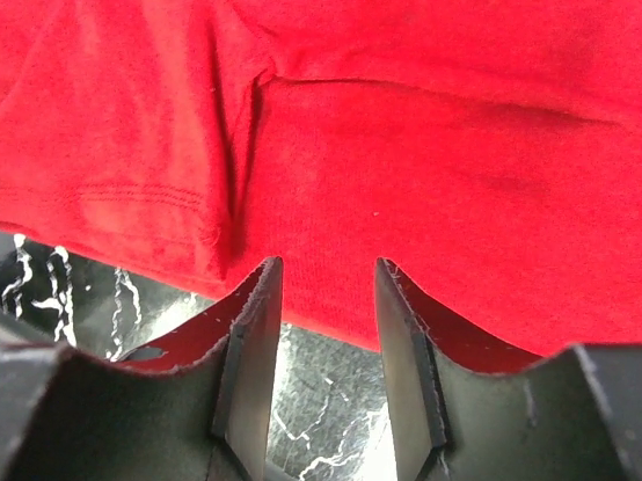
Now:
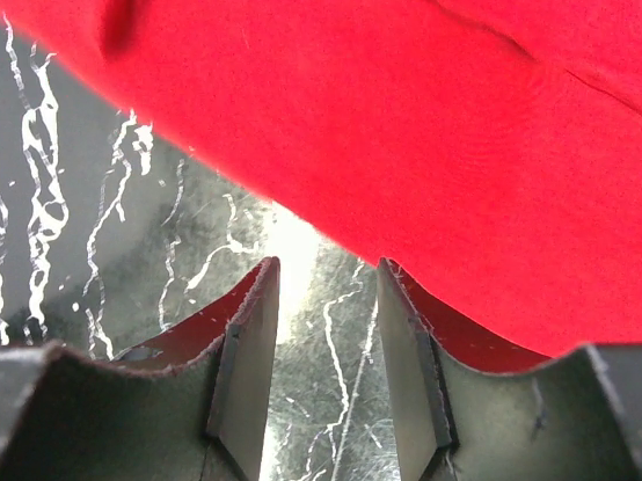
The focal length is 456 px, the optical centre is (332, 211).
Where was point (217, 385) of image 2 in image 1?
on the gripper
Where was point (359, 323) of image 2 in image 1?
hidden
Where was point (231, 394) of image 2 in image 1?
on the gripper
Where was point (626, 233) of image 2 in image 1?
out of view
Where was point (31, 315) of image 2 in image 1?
[55, 252]
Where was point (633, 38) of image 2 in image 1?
out of view
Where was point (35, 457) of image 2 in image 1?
on the gripper
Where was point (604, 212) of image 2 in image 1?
out of view
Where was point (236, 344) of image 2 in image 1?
on the gripper
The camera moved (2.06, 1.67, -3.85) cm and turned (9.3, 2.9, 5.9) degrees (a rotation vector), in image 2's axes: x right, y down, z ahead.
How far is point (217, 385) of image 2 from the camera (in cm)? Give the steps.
Same point in image 1: it moves with the camera, so can't triangulate
Estimated depth ≈ 7.2 cm
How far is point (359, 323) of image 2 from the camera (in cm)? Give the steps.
Same point in image 1: hidden, so can't triangulate
Estimated depth ≈ 22.9 cm
